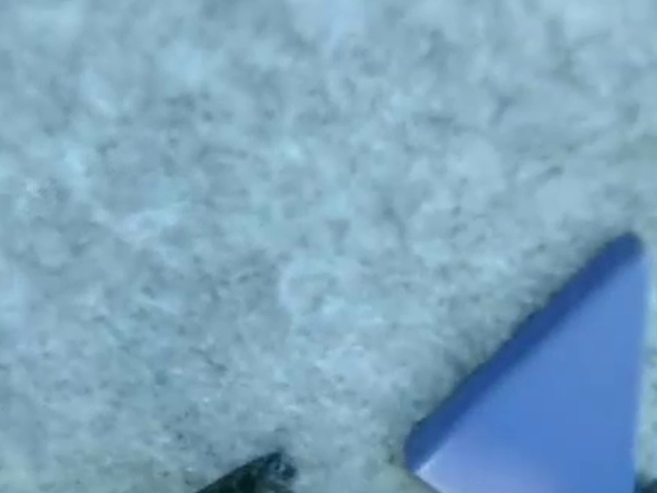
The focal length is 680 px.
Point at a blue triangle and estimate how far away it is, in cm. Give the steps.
Location: (527, 445)
Opposite edges: (433, 413), (636, 426)
Apparent size = √((636 - 433)² + (426 - 413)²) = 203 px
Actual size ≈ 2.9 cm
Depth = focal length · actual size / apparent size = 680 · 2.9 / 203 = 9.7 cm
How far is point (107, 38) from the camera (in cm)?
8.7
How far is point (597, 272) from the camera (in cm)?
9.4
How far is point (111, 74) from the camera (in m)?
0.089
